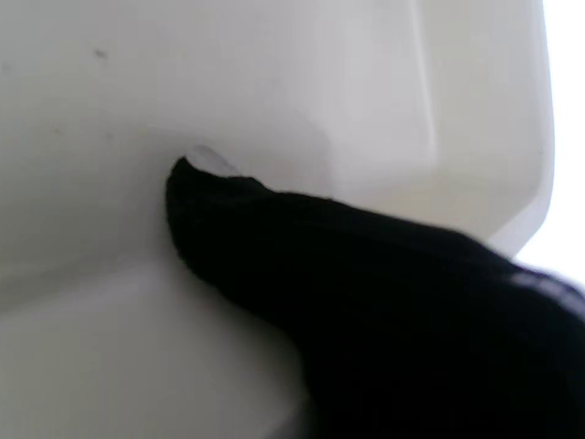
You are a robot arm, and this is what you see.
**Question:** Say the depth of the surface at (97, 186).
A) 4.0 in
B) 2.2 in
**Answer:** A

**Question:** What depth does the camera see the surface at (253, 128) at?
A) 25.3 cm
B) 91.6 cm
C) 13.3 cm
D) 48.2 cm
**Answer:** C

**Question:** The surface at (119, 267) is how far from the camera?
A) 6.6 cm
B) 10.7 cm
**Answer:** B

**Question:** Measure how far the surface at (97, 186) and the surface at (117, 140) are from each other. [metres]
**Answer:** 0.016 m

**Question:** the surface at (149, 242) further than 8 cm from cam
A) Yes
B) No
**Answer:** A

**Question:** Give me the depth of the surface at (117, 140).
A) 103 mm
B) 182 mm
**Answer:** A

